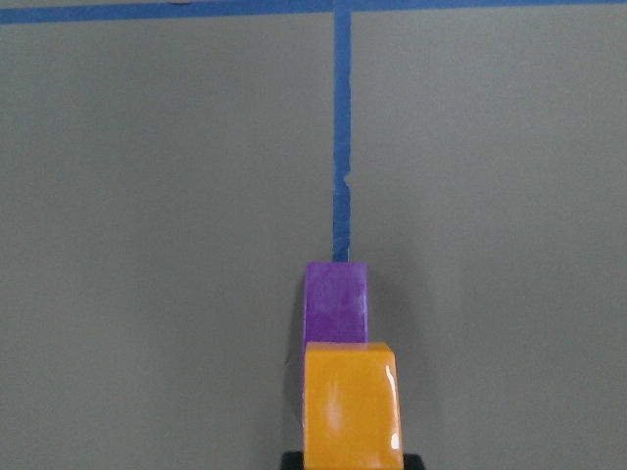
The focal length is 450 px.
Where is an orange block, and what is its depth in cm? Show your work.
Location: (351, 418)
Opposite edges: (304, 405), (398, 405)
Size in pixels = 398 - 304 = 94 px
Physical size ≈ 3.2 cm
Depth = focal length * physical size / size in pixels = 450 * 3.2 / 94 = 15.3 cm
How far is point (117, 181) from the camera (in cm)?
26.2
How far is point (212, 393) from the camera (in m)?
0.249
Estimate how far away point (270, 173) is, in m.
0.258
